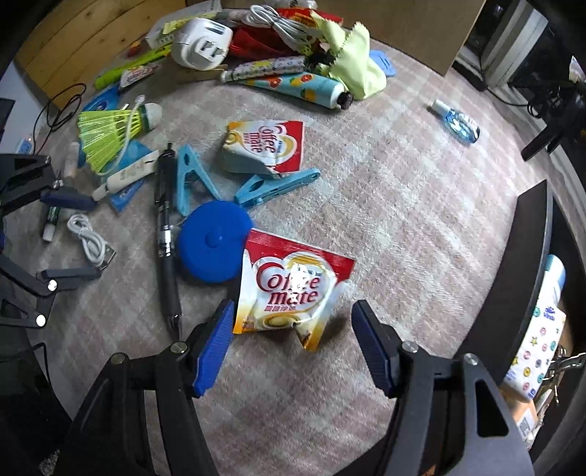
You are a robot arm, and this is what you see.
Which one is farther, camera-wise: the blue round tape measure or the patterned tube?
Answer: The patterned tube.
Ignore everything else; how wide is the red Coffee mate sachet? A rough figure will do. Say it as you would aloud.
Answer: Five centimetres.
What's the range from the camera to the black pen? A rough figure will do. Say it as you would aloud.
Answer: Thirteen centimetres.
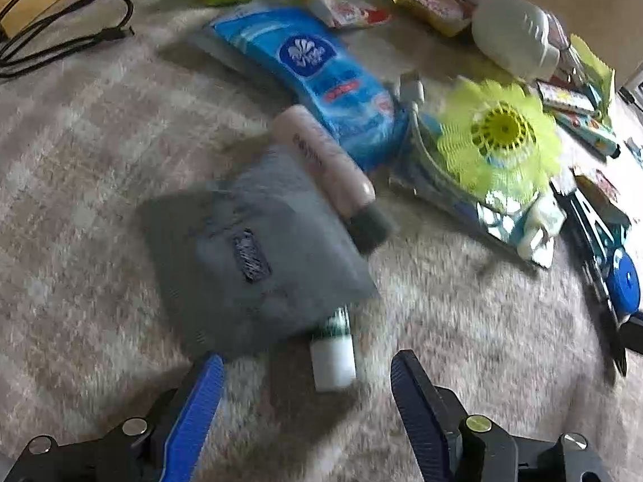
Which one is farther, camera-wise: the green-and-white marker or the blue tissue pack?
Answer: The blue tissue pack.
What's the range from the camera to the pink tube? A rough figure will do. Say it as you would aloud.
Answer: Thirteen centimetres.
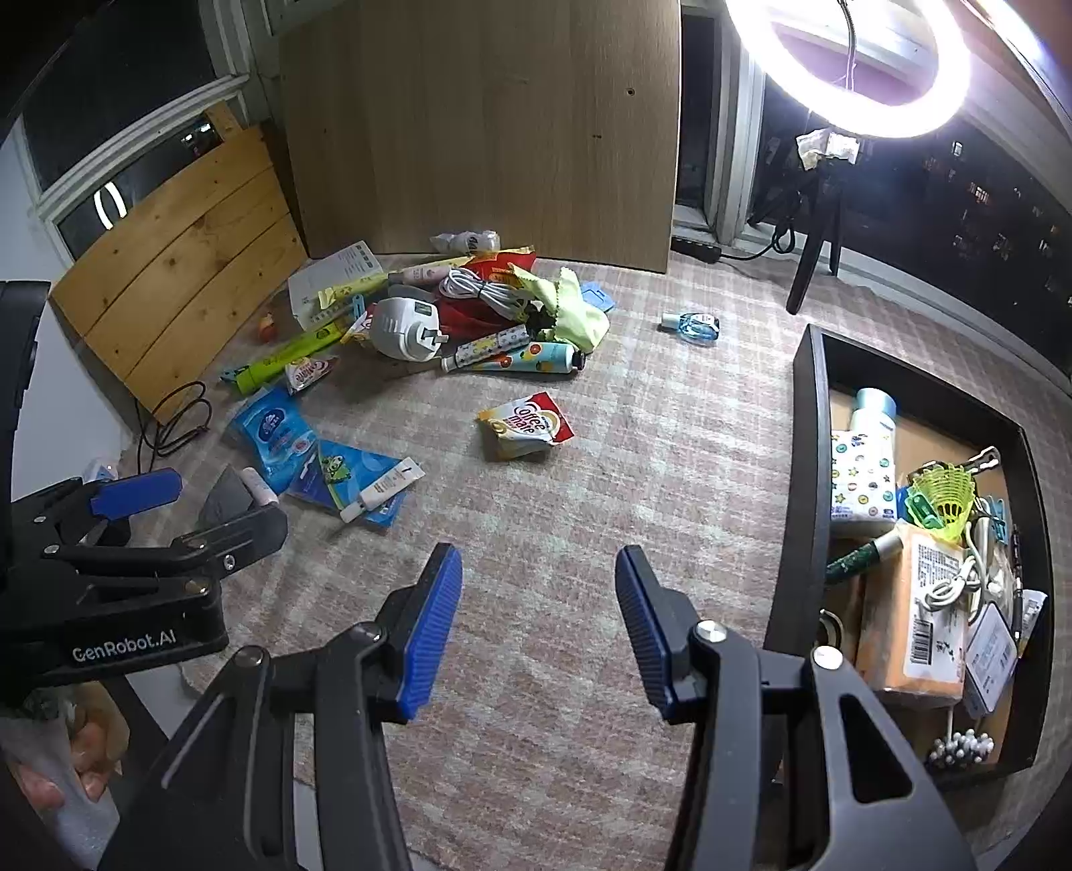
What's the range from the camera to the black tray? A rough figure will do. Say it as you would aloud.
Answer: Twenty-five centimetres.
